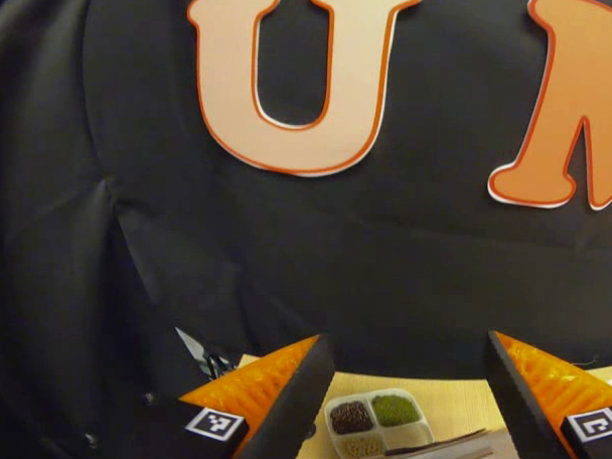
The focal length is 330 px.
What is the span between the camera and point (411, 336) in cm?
54.3

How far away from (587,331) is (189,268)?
0.848 meters

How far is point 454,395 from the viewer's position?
46.3 cm

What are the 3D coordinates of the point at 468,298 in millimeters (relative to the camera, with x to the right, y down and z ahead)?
(246, 128, 445)

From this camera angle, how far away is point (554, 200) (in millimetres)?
309

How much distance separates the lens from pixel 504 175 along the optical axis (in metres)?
0.317

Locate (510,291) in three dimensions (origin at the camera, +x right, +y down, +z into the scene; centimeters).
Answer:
(30.4, 11.5, 41.1)

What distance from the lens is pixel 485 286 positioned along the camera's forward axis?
1.380ft

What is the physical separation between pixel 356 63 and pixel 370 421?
22.97 inches

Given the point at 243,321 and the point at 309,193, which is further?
the point at 243,321

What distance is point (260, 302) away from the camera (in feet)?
2.172

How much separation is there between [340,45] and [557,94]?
254mm

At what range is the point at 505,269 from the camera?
39.1cm

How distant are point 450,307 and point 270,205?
337mm

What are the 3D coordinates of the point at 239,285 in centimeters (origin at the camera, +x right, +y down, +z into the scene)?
(-14.8, 13.4, 67.6)

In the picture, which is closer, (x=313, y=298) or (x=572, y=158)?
(x=572, y=158)

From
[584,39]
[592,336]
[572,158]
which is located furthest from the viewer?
[592,336]

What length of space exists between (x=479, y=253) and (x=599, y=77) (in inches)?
12.21

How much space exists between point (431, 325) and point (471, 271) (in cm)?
15.7

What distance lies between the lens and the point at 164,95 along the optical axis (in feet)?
1.543

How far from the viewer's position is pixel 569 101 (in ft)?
0.775

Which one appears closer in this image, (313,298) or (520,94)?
(520,94)

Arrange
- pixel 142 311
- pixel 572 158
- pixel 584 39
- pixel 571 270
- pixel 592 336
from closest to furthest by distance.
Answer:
pixel 584 39 → pixel 572 158 → pixel 571 270 → pixel 592 336 → pixel 142 311
